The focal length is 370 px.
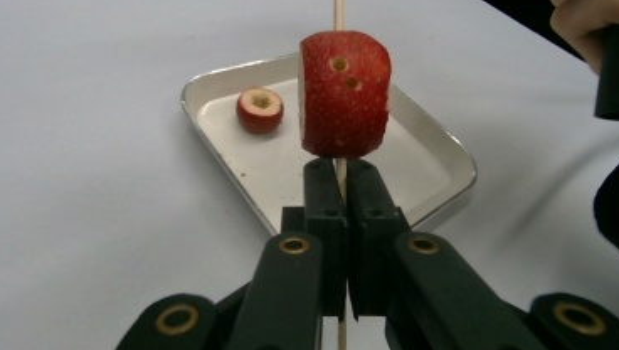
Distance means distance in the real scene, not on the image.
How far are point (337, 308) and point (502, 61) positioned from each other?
0.402 metres

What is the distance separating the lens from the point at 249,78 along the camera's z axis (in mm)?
249

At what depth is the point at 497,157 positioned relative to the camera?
11.01 inches

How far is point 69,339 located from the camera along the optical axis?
0.453 feet

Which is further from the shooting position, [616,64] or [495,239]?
[495,239]

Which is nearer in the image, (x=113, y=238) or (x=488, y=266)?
(x=113, y=238)

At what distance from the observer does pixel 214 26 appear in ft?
0.987

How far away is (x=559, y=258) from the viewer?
0.228 metres

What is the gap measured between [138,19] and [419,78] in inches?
9.50

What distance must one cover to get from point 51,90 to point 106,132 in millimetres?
49

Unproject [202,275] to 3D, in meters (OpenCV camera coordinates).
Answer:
(-0.049, 0.046, 0.166)

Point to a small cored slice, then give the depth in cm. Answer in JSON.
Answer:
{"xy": [259, 110], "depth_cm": 21.6}

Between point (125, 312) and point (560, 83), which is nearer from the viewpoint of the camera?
point (125, 312)

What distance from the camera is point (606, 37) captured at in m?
0.145

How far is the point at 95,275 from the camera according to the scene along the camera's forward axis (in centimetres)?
15.5

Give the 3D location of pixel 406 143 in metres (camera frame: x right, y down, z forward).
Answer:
(0.068, -0.022, 0.260)

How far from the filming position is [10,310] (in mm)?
139

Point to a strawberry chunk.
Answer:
(343, 95)

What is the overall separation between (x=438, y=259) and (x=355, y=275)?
0.020 m
